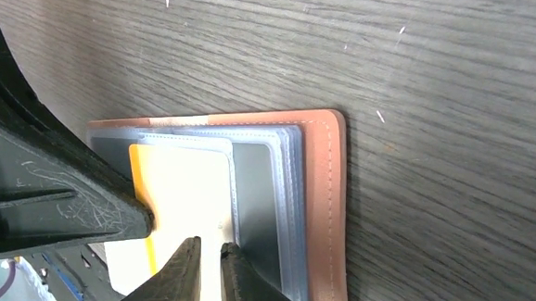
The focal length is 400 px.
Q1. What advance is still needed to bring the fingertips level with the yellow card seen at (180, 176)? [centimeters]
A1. 3.3

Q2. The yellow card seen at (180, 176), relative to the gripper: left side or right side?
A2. left

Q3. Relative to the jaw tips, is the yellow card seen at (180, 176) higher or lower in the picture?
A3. higher

